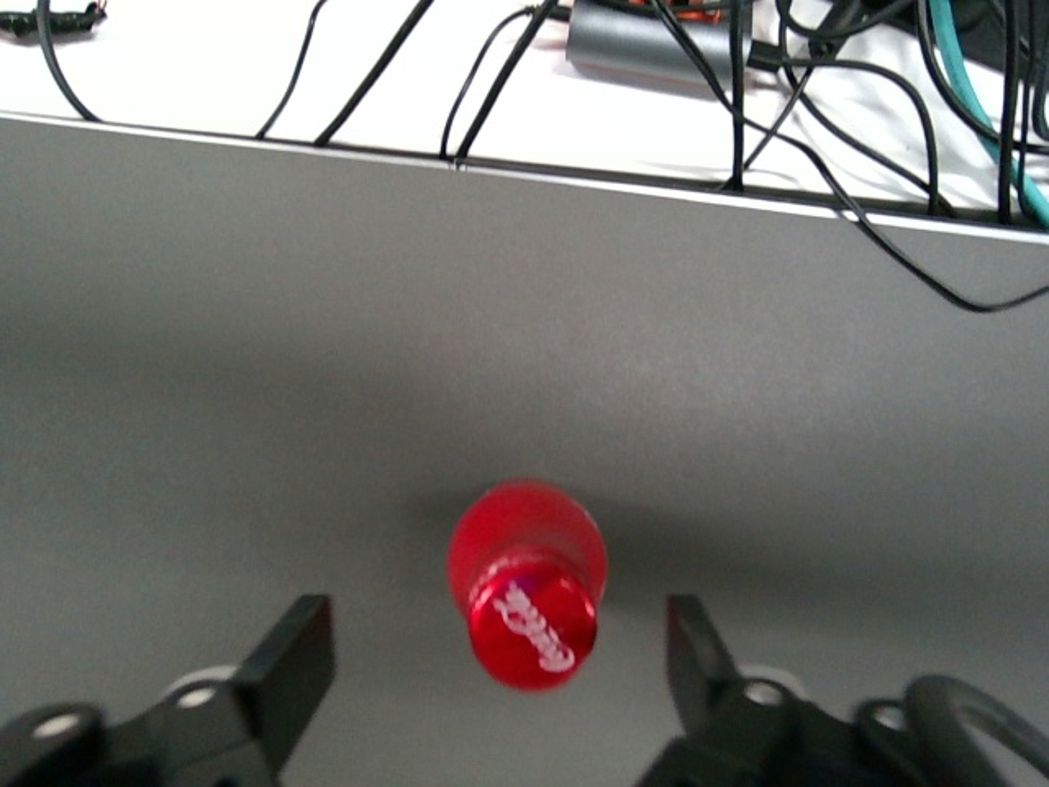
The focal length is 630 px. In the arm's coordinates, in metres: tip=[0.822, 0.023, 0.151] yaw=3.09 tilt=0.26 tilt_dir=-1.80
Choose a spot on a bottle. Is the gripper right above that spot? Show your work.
Bottle: pixel (526, 556)
Spot straight below the gripper: (494, 596)
Gap right in the picture ≈ 0.009 m
Gap up in the picture ≈ 0.011 m
Picture right, in the arm's axes = (cos(yaw), sin(yaw)) = (cos(3.09), sin(3.09)) = (-0.999, 0.052)
Picture up, in the arm's axes = (-sin(yaw), cos(yaw)) = (-0.052, -0.999)
Move = gap right · picture right + gap up · picture up = 0.009 · (-0.999, 0.052) + 0.011 · (-0.052, -0.999) = (-0.010, -0.011) m
Target = tip + move = (0.822, 0.023) + (-0.010, -0.011) = (0.812, 0.012) m
Distance to move = √((-0.010)² + (-0.011)²) = 0.015 m
Lined up (within 0.02 m)? 0.015 < 0.02, so yes
